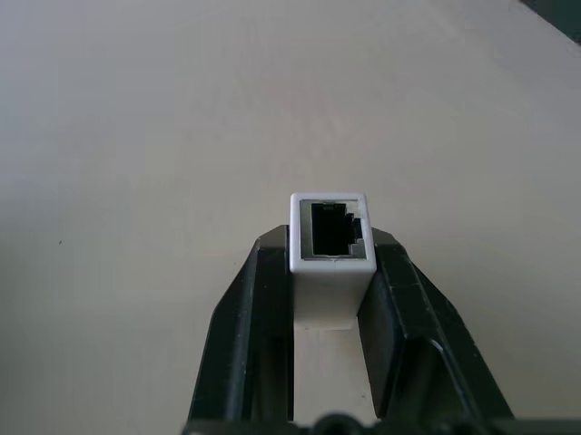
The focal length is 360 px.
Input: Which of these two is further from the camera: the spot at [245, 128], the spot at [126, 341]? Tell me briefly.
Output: The spot at [245, 128].
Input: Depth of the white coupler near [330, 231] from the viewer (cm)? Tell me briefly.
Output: Roughly 9 centimeters from the viewpoint.
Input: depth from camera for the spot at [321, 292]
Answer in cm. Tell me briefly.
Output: It's roughly 8 centimeters from the lens.
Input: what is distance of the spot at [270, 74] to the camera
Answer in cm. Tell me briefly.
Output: Somewhere near 16 centimeters.
